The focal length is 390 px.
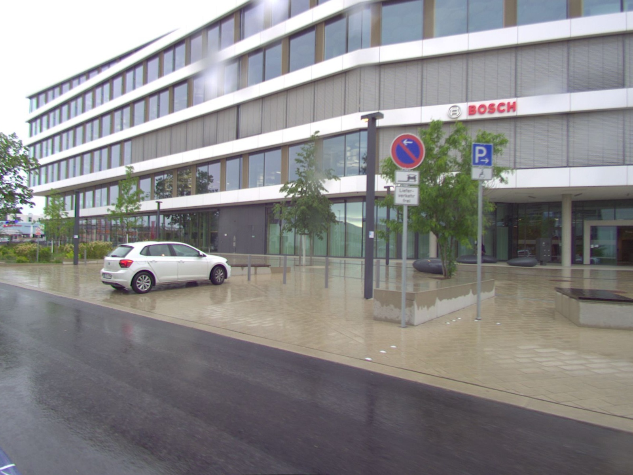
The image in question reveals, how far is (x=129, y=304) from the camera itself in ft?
34.6

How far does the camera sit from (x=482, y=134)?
24.6 feet

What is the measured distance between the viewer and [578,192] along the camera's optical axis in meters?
26.1

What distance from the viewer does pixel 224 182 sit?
36.1 metres

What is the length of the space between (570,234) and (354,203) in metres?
13.9

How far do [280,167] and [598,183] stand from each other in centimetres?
2063

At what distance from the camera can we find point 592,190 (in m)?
25.0

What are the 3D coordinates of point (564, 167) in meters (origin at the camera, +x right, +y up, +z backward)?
(14.30, 3.93, -24.02)

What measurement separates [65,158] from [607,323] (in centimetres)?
6519

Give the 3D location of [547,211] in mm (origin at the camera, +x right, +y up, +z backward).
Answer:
(17098, 1862, -30698)

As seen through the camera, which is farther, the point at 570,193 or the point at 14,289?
the point at 570,193

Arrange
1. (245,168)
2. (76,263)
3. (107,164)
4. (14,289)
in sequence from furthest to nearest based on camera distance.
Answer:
1. (107,164)
2. (245,168)
3. (76,263)
4. (14,289)

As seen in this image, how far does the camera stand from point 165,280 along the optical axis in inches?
439

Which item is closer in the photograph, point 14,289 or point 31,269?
point 14,289

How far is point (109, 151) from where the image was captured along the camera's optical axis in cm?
4836

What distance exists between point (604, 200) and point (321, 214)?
21178 millimetres

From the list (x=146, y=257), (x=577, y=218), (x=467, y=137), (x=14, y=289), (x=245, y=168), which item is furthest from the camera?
(x=245, y=168)

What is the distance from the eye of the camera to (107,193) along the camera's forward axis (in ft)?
168

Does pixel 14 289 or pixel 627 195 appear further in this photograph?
pixel 627 195

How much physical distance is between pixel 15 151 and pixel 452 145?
52.2 metres

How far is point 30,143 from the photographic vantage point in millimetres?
64302

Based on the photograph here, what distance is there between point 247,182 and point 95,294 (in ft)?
79.6

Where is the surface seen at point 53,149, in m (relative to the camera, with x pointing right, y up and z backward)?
(-41.63, 13.60, -59.55)
